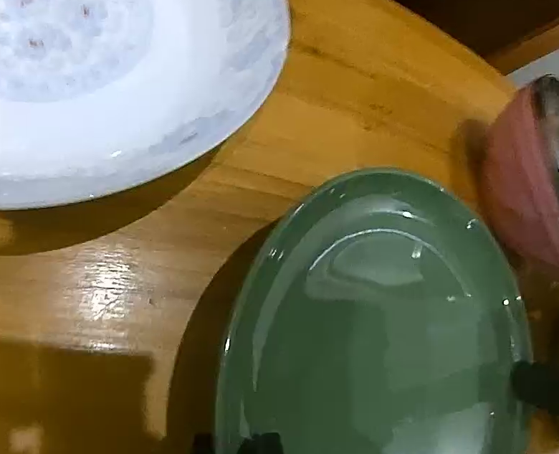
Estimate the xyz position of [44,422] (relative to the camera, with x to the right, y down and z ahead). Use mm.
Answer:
(-71, 56, 109)

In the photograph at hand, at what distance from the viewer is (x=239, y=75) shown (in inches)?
5.81

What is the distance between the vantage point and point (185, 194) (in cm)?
15.3

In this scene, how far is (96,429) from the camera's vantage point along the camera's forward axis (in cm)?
11.6

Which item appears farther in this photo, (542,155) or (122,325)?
(542,155)

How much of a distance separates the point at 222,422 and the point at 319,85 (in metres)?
0.15

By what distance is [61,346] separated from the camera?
0.390ft

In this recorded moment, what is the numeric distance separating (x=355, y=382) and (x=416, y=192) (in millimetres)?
79

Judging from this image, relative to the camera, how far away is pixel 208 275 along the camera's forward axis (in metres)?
0.15

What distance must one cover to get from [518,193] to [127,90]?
0.18 meters

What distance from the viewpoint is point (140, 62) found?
0.503 ft

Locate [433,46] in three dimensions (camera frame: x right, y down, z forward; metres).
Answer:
(0.104, -0.127, 0.270)

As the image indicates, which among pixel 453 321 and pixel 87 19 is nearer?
pixel 87 19

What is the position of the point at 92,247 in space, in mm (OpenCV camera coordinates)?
(-59, 5, 133)

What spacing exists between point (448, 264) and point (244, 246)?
0.305 feet

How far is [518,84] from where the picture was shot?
66.6 centimetres

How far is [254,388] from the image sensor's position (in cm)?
12.4

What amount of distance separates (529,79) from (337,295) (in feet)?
2.33

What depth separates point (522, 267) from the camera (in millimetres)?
248

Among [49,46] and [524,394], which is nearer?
[49,46]

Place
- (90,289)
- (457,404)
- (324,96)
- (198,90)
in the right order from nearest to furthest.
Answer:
(90,289) < (198,90) < (457,404) < (324,96)

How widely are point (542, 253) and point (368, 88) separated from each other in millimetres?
119

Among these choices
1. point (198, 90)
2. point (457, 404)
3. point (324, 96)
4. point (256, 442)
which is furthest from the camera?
point (324, 96)
